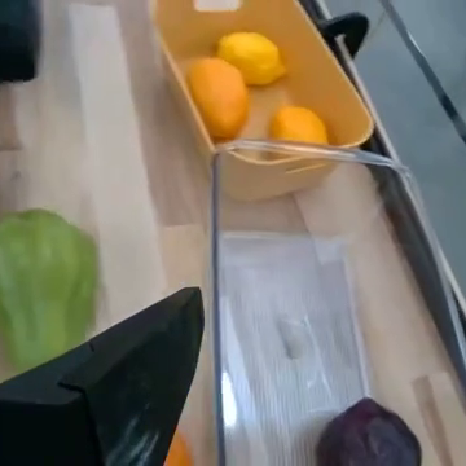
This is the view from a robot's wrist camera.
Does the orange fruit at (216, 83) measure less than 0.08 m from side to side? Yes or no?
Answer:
Yes
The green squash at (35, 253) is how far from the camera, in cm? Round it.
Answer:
25
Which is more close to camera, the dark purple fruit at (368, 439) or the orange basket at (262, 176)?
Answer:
dark purple fruit
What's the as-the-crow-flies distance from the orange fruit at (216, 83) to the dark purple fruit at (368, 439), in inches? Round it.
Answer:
12
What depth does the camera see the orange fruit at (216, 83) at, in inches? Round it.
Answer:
15
